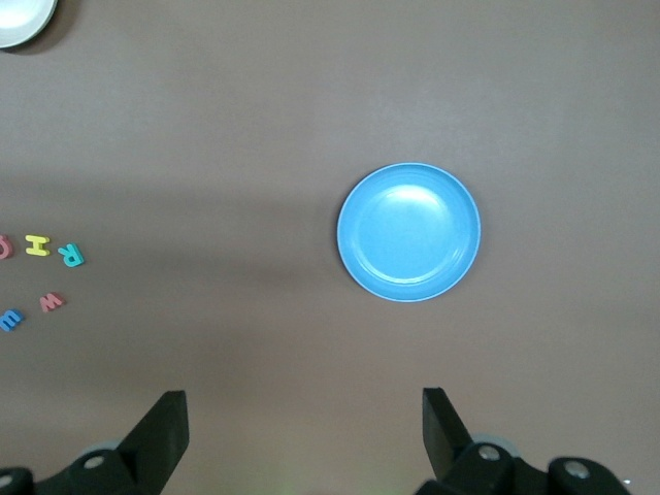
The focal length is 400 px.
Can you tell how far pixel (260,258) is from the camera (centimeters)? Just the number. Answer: 59.5
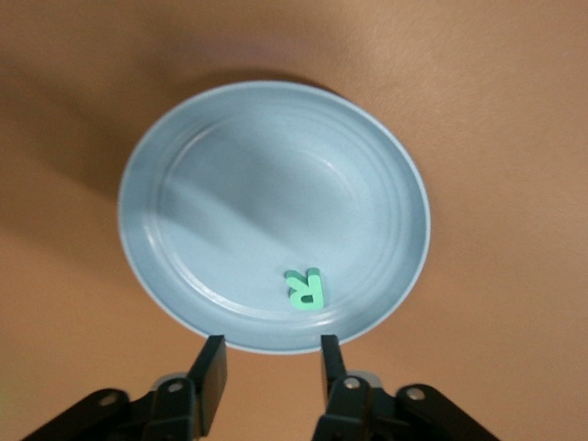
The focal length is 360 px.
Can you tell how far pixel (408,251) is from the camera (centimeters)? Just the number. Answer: 23.1
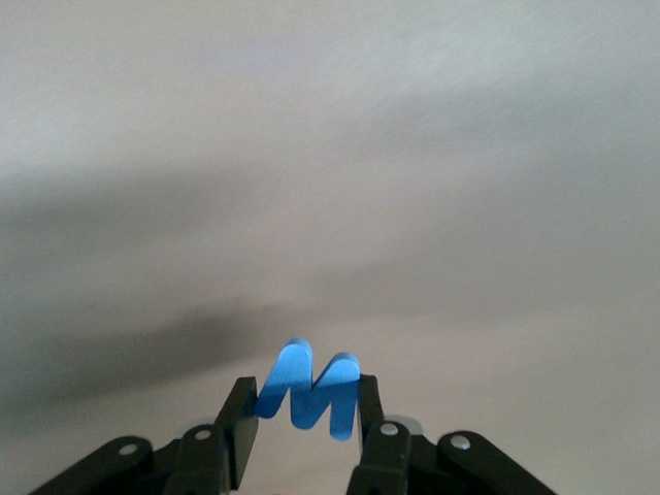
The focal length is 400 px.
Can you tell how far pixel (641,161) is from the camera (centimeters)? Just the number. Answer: 25.6
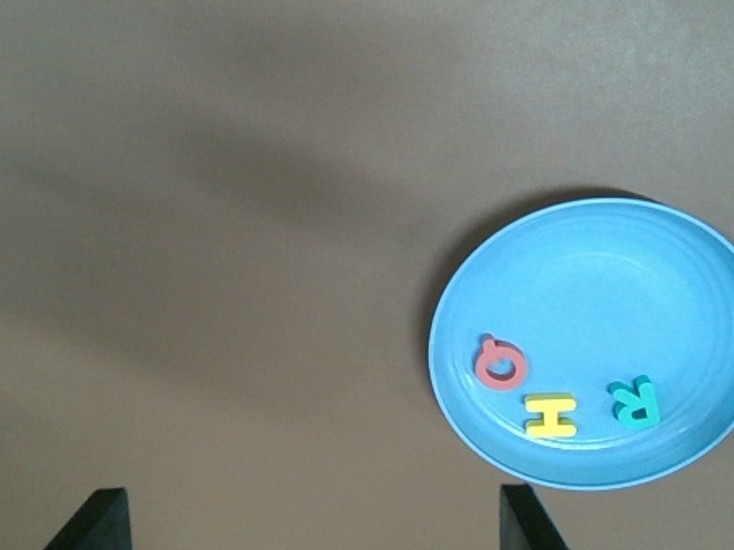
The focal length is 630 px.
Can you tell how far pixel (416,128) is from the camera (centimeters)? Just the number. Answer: 36.4
